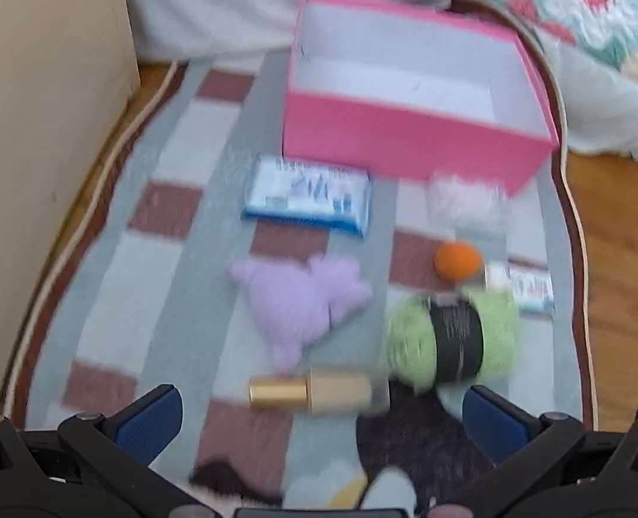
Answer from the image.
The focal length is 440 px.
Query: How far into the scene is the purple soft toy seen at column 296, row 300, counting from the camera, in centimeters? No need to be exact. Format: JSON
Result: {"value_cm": 36}
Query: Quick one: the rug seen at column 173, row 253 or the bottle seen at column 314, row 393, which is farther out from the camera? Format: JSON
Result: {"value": "rug"}
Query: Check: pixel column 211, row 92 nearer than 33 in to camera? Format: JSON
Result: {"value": true}
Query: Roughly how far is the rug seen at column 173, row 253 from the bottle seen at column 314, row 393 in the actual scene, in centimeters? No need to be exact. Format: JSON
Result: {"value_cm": 19}
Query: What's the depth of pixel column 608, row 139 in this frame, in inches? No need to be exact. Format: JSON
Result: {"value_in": 21}
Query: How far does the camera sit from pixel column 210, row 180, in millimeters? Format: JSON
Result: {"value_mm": 449}
